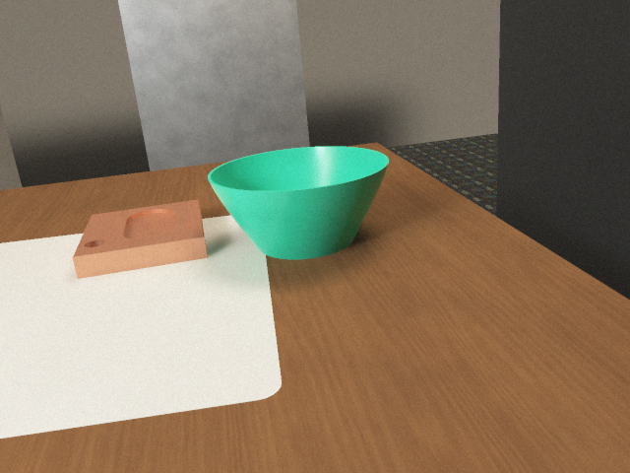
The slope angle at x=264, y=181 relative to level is 64°.
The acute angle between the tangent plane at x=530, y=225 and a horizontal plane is 90°.
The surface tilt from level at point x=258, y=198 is 70°.
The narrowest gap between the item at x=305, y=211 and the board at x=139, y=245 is 0.03 m.
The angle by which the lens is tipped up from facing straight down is 70°.
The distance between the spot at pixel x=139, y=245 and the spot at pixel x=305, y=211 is 0.15 m.
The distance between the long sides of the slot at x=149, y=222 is 0.04 m.
